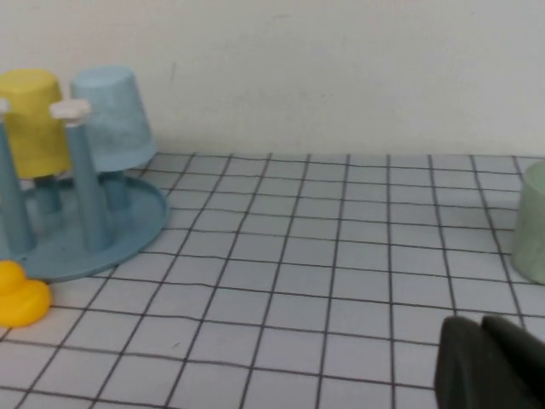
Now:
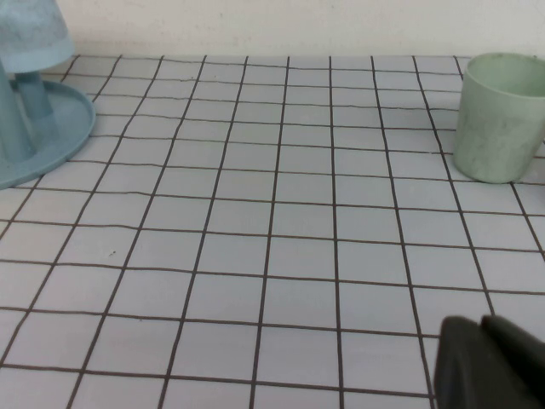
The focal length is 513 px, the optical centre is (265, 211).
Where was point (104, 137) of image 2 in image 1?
[175, 230]
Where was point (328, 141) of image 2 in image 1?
[385, 237]
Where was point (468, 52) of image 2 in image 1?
[527, 152]
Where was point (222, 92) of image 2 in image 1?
[284, 188]
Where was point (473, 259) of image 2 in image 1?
hidden
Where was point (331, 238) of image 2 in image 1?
[388, 338]
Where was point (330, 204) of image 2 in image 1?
[387, 302]
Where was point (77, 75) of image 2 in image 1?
[154, 171]
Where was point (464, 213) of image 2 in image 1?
[524, 317]
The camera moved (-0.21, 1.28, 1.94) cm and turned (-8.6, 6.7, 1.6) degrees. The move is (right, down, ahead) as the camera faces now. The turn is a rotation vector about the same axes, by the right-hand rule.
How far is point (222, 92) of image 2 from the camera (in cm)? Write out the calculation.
Match in image 1: (284, 188)
Lens distortion: small
Corrected for the turn = (284, 188) rotated by (8.6, -6.7, -1.6) degrees = (222, 110)
Shift in y = 110 - 92 = 18 px
Pixels from centre = 110 - 211 = -101 px
Depth = (focal length * move down - pixels from centre * move ahead) / shift = (513 * 1.28 - (-101) * 1.94) / 18 = (656.64 - (-195.94)) / 18 = 852.58 / 18 = 47.4 cm
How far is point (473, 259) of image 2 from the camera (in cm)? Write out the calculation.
Match in image 1: hidden, so can't triangulate
Depth by eye: about 33.3 cm
